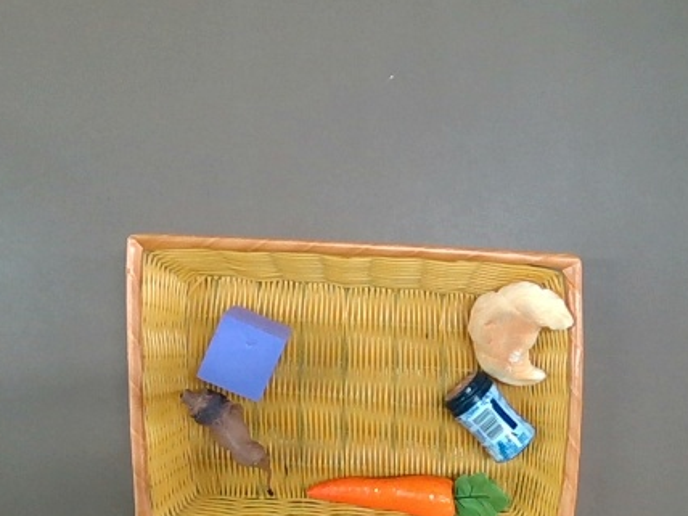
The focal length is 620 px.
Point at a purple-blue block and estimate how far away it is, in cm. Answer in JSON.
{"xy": [248, 343], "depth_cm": 53.1}
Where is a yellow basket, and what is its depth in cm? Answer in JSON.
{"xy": [376, 314], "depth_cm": 58.7}
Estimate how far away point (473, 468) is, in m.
0.600
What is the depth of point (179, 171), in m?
0.582
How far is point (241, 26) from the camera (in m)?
0.569
